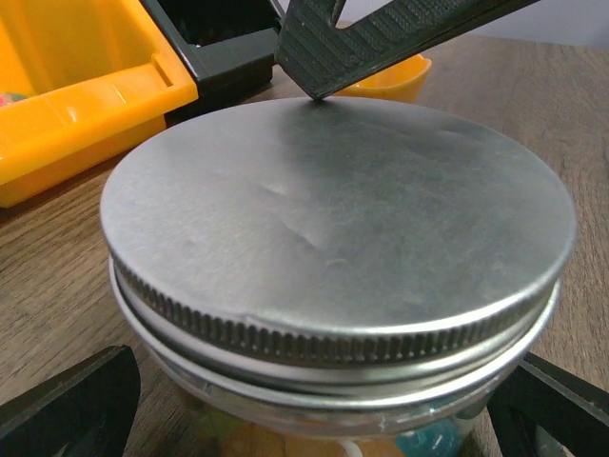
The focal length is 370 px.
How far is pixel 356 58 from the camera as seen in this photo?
0.279ft

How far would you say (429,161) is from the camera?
0.245ft

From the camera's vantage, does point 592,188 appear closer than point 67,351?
No

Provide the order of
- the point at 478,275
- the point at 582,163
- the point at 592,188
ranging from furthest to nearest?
the point at 582,163 → the point at 592,188 → the point at 478,275

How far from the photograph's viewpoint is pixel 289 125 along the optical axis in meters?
0.089

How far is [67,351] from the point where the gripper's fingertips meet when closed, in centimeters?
7.5

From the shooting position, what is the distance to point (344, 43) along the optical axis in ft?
0.275

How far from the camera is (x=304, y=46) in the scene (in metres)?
0.087

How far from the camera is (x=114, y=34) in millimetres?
213

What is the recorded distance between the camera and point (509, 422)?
0.273ft

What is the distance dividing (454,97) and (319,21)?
233mm

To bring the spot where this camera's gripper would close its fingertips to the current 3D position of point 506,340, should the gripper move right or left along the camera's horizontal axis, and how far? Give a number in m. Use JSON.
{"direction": "right", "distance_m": 0.027}

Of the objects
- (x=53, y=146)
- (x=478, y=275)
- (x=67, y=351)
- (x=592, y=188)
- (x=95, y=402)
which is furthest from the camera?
(x=592, y=188)

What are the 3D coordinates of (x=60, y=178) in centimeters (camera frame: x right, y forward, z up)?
(-12.4, 18.4, 2.7)

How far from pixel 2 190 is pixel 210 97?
5.26 inches

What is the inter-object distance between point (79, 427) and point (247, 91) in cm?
26.4

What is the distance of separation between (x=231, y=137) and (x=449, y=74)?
296 millimetres

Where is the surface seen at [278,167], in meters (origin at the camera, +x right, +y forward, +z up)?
(-0.006, 0.071, 0.012)

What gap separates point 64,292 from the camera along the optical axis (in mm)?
127

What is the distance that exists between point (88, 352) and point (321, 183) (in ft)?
0.305

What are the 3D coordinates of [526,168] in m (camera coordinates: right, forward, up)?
(0.043, 0.072, 0.012)

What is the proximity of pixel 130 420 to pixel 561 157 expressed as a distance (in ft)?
0.812

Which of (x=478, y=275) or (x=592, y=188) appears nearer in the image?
(x=478, y=275)

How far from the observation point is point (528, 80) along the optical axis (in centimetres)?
31.6

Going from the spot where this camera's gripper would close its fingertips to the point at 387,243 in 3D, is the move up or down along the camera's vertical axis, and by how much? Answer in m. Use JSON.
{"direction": "up", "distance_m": 0.033}

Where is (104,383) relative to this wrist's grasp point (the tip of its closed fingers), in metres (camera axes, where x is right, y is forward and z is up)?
(-0.045, -0.015, 0.002)
